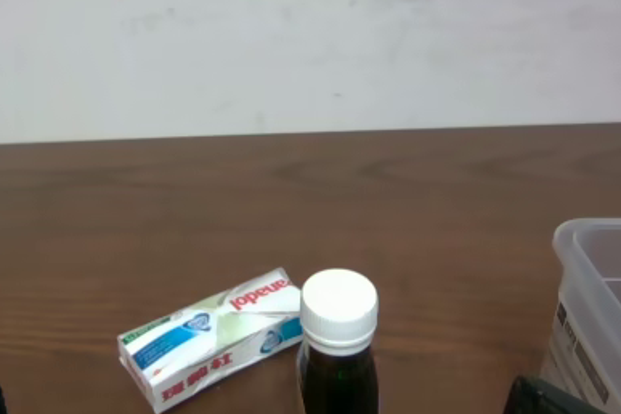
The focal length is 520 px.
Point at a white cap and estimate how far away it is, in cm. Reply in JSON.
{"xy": [339, 308], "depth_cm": 19.3}
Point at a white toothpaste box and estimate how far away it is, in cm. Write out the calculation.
Location: (212, 342)
Edge pixels: (198, 302), (233, 373)
Span in pixels = sqrt((233 - 198)^2 + (373 - 302)^2) = 79 px
Physical span ≈ 4.6 cm
Depth = focal length * physical span / span in pixels = 520 * 4.6 / 79 = 30.3 cm
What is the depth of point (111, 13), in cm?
57.0
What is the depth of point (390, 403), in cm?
28.8
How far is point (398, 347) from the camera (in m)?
0.322
